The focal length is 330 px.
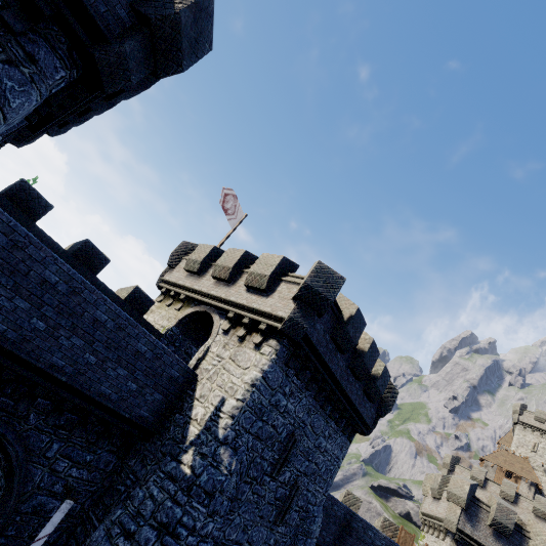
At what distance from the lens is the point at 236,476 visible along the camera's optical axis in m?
11.1

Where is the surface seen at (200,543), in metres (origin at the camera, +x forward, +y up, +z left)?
(9.91, -8.29, 2.24)

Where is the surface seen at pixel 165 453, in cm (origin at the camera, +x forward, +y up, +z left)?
(1140, -637, 381)

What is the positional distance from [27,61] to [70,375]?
810 cm

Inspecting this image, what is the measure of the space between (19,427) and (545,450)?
65.9m

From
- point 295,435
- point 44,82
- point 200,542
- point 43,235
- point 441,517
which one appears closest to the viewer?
point 44,82

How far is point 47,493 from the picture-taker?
10.1 m

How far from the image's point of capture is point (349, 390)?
16.0m

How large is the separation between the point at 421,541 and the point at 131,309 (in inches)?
1197

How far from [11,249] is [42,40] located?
5.00 meters

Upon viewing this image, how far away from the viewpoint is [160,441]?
38.9ft

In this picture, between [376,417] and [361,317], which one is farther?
[376,417]

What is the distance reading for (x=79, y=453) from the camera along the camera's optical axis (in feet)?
35.1

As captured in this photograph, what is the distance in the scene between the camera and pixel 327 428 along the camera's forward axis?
15.9 metres

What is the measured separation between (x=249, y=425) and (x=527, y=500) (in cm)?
4412

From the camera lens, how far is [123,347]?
10.8 m

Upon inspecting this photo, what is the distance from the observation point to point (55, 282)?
907 centimetres

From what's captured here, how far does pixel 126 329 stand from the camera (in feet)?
35.3

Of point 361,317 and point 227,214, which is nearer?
point 361,317

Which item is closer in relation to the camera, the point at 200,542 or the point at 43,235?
the point at 200,542

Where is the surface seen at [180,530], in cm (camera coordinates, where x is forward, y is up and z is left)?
(956, -761, 274)

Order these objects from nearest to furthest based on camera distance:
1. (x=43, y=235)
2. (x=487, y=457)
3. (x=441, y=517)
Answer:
1. (x=43, y=235)
2. (x=441, y=517)
3. (x=487, y=457)

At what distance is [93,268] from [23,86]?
8993 mm
